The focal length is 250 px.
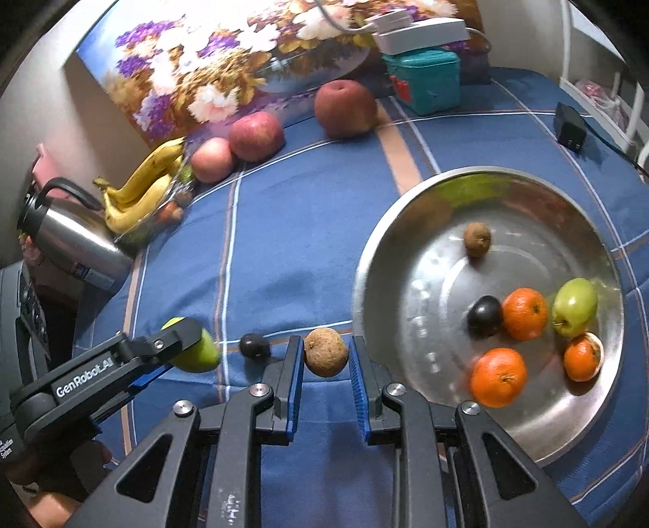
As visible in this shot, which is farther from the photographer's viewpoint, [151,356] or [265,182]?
[265,182]

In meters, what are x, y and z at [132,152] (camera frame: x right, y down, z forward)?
(-0.356, -0.235, 0.314)

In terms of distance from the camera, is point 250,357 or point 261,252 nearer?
point 250,357

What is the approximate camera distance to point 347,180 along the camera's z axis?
24.6cm

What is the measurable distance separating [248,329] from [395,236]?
0.153 meters

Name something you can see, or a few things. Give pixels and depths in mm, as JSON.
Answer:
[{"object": "steel bowl", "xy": [406, 260], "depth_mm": 188}, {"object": "small brown fruit", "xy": [325, 351], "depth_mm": 119}]

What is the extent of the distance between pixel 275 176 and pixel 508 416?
342 millimetres

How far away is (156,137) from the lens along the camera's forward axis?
30.8 centimetres

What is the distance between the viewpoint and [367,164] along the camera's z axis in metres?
0.246

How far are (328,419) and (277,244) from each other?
0.170 m

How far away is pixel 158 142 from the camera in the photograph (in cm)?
31.8

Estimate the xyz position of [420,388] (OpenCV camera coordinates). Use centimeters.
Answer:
(6.9, 7.8, 15.5)

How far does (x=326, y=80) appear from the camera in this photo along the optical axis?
27.2 cm

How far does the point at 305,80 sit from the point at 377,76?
105mm

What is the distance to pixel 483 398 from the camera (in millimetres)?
119

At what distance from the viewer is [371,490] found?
5.33 inches

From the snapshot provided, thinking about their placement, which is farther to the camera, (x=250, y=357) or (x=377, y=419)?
(x=250, y=357)

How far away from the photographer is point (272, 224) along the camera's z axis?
0.259m
